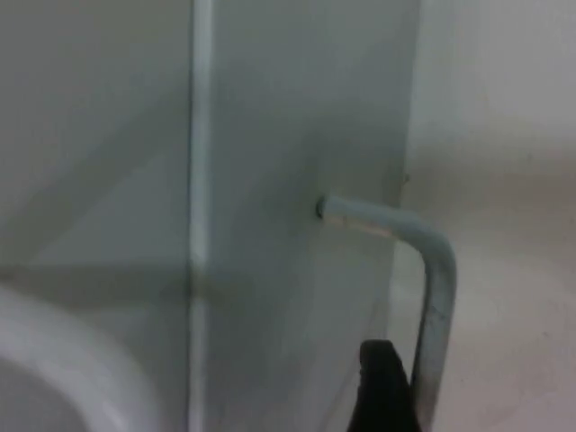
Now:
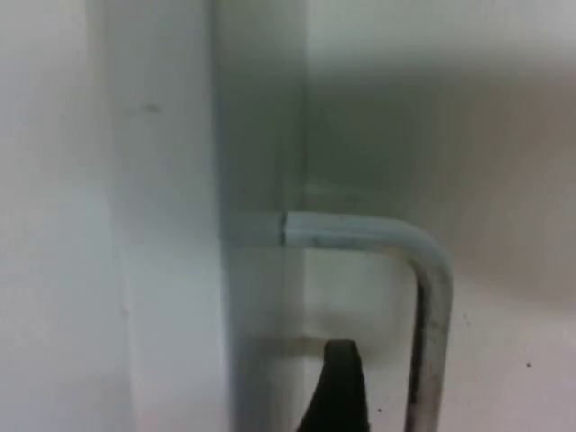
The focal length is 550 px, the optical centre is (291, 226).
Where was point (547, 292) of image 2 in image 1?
out of view
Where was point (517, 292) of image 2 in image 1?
out of view
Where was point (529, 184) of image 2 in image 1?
out of view
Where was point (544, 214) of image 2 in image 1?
out of view
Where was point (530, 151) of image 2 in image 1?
out of view
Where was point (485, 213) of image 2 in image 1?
out of view
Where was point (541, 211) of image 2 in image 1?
out of view
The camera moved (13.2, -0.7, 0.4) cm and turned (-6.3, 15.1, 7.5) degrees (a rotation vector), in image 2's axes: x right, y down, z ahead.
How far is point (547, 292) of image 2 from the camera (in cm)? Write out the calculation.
Same point in image 1: out of view, so can't triangulate
Depth ≈ 11.8 cm
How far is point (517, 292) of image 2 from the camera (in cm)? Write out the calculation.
Same point in image 1: out of view, so can't triangulate
Depth ≈ 12.0 cm
